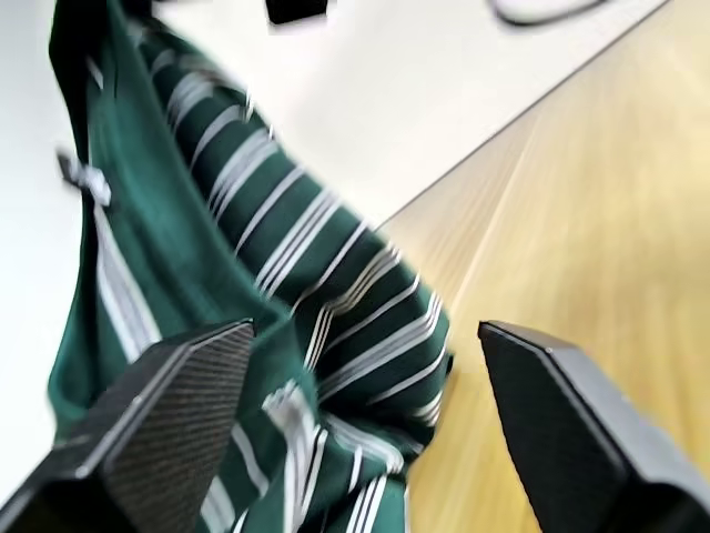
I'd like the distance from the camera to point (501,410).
8.7 cm
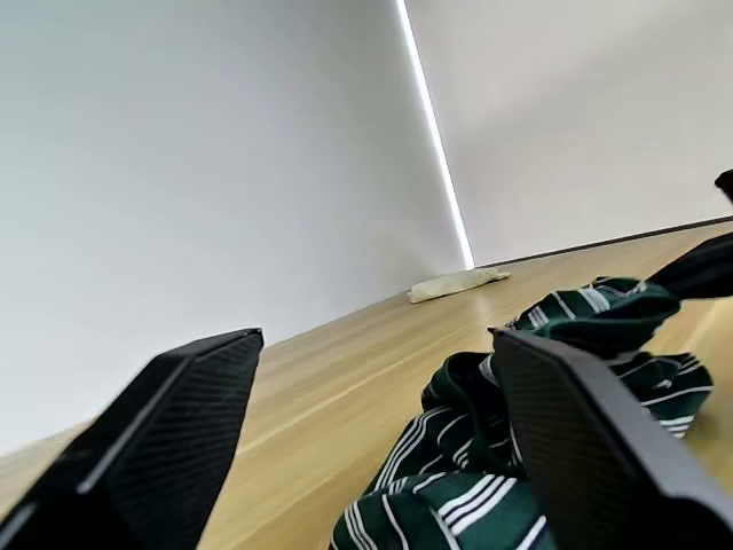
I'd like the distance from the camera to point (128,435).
5.3 cm
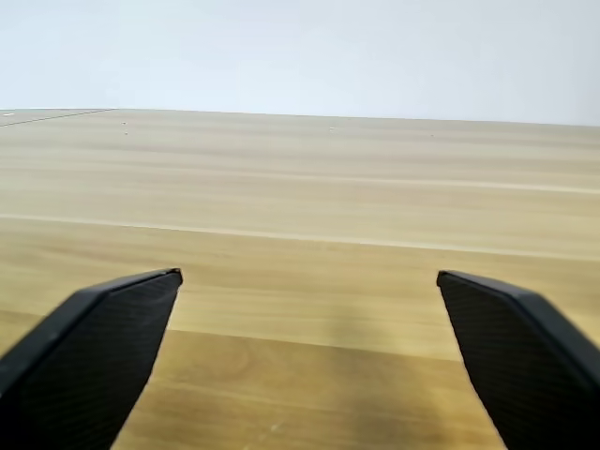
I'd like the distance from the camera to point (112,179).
29.1 cm
